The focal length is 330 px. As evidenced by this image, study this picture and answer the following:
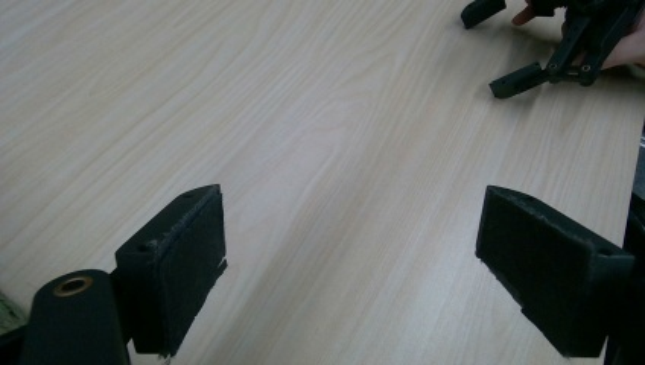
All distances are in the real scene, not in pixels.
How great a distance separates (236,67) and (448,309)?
256mm

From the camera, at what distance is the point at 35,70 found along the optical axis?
0.888 feet

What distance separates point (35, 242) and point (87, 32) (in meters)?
0.193

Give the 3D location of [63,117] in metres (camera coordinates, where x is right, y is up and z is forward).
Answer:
(-0.201, 0.050, 0.254)

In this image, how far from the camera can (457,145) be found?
0.917 ft

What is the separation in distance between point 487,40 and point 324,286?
303mm

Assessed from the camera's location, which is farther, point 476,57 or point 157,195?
point 476,57

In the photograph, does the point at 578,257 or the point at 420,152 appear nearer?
the point at 578,257

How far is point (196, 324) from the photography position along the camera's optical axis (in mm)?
201

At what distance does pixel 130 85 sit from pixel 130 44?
4.8 centimetres

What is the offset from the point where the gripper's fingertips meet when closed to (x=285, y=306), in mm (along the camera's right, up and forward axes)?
(-33, -72, 97)

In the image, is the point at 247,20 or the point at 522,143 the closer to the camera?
the point at 522,143

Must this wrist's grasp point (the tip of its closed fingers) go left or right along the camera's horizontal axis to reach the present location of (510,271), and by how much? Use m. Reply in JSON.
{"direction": "right", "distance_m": 0.038}

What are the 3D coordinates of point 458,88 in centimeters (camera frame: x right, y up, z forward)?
(12.7, 8.8, 30.8)

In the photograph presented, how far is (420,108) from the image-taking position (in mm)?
293

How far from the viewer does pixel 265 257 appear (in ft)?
0.731

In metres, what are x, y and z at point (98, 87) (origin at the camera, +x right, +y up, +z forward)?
(-0.185, 0.078, 0.270)

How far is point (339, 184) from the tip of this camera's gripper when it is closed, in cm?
13.9

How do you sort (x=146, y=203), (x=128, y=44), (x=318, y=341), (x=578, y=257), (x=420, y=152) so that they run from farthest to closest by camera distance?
1. (x=128, y=44)
2. (x=420, y=152)
3. (x=146, y=203)
4. (x=318, y=341)
5. (x=578, y=257)

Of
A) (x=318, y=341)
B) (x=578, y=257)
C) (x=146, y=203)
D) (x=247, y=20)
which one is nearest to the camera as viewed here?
(x=578, y=257)

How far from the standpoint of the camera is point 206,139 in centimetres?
25.8

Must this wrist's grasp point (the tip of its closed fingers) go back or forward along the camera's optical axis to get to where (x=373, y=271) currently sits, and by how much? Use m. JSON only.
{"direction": "forward", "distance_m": 0.112}

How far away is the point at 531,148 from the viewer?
0.286 m

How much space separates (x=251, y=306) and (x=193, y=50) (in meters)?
0.227

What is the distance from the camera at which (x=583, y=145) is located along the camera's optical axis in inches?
11.57

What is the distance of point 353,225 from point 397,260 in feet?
0.128

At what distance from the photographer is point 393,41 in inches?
12.89
